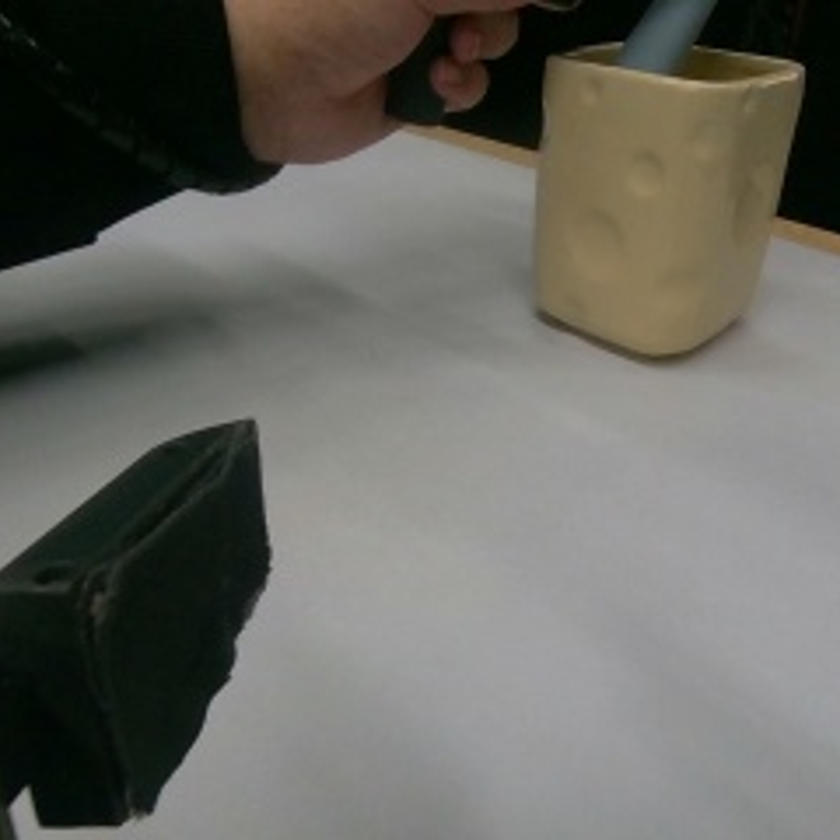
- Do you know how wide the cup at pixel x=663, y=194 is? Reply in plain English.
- Somewhere near 94 mm.
